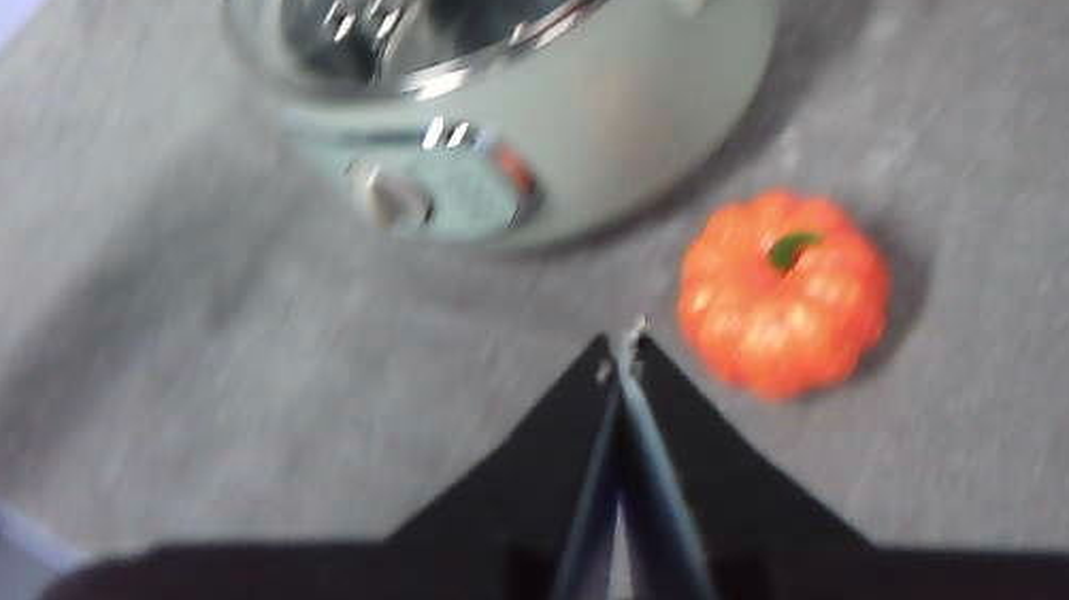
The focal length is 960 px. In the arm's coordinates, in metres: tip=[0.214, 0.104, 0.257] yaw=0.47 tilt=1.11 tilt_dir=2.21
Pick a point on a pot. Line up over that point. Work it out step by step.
Pot: pixel (565, 124)
Spot straight below the gripper: below the picture
Gap right in the picture ≈ -0.072 m
Gap up in the picture ≈ 0.201 m
Picture right, in the arm's axes = (cos(yaw), sin(yaw)) = (cos(0.47), sin(0.47)) = (0.892, 0.453)
Picture up, in the arm's axes = (-sin(yaw), cos(yaw)) = (-0.453, 0.892)
Move = gap right × picture right + gap up × picture up = -0.072 × (0.892, 0.453) + 0.201 × (-0.453, 0.892) = (-0.155, 0.147) m
New position = tip + move = (0.214, 0.104) + (-0.155, 0.147) = (0.059, 0.251) m
Length of the move = √((-0.155)² + 0.147²) = 0.214 m
Lined up already (within 0.02 m)? 0.214 ≥ 0.02, so no
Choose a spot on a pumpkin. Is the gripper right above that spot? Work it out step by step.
Pumpkin: pixel (784, 292)
Spot straight below the gripper: below the picture
Gap right in the picture ≈ 0.002 m
Gap up in the picture ≈ 0.132 m
Picture right, in the arm's axes = (cos(yaw), sin(yaw)) = (cos(0.47), sin(0.47)) = (0.892, 0.453)
Picture up, in the arm's axes = (-sin(yaw), cos(yaw)) = (-0.453, 0.892)
Move = gap right × picture right + gap up × picture up = 0.002 × (0.892, 0.453) + 0.132 × (-0.453, 0.892) = (-0.058, 0.119) m
New position = tip + move = (0.214, 0.104) + (-0.058, 0.119) = (0.156, 0.223) m
Length of the move = √((-0.058)² + 0.119²) = 0.132 m
Lined up (within 0.02 m)? 0.132 ≥ 0.02, so no
